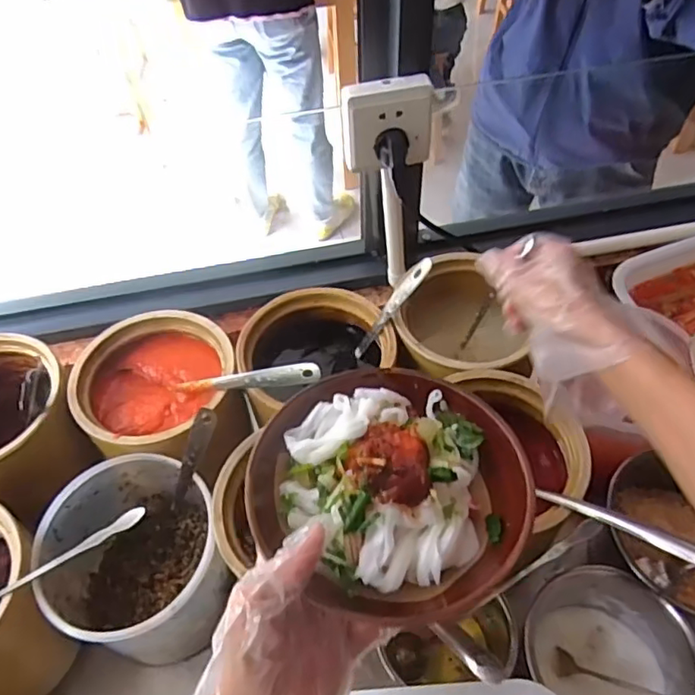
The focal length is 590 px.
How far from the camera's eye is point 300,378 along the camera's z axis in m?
0.509

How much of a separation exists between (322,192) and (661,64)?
4.422 feet

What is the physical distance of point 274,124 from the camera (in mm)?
1992

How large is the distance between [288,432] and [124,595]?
0.935 feet

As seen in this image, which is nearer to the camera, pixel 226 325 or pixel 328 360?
pixel 328 360

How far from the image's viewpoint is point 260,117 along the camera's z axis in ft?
6.428

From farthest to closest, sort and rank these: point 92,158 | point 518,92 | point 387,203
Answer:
point 92,158 > point 518,92 > point 387,203

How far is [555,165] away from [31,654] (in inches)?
39.70

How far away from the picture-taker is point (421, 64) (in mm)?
556

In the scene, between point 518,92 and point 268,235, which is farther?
point 268,235

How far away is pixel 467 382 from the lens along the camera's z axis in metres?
0.581

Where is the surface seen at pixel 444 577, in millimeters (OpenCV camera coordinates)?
(62, 146, 376)

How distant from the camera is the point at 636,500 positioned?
59.1 centimetres

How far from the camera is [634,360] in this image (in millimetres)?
402

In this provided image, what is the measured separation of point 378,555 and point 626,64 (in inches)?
32.60

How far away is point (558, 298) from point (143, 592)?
45.6 centimetres

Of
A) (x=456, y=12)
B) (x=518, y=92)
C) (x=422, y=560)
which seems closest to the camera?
(x=422, y=560)

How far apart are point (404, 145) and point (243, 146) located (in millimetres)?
1504

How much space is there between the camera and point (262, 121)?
1.998 metres

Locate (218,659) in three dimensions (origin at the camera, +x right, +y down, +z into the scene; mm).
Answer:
(-66, 159, 300)

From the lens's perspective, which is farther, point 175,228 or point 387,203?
point 175,228

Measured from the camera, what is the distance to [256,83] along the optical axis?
183.3cm

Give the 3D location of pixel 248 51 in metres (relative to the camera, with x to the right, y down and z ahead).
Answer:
(-0.294, -0.879, 1.753)
